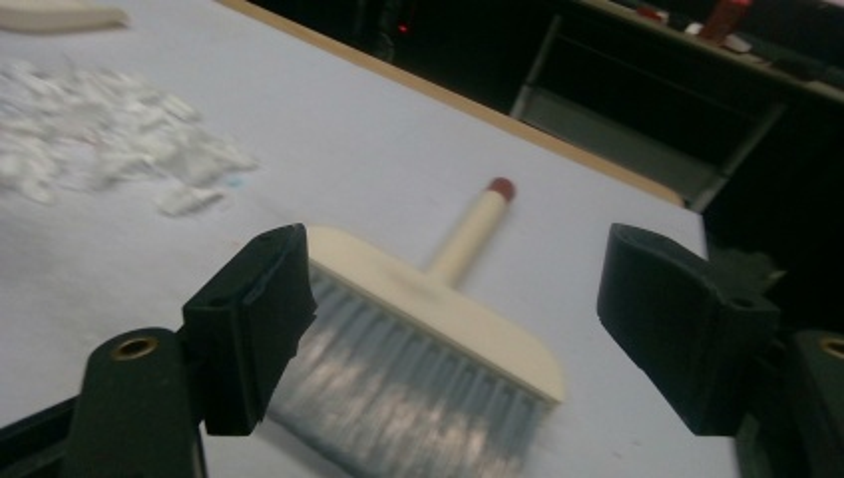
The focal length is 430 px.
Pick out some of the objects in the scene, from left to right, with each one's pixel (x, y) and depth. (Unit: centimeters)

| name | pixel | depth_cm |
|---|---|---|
| cream plastic handle | [450, 261] | 27.8 |
| red object | [502, 186] | 35.6 |

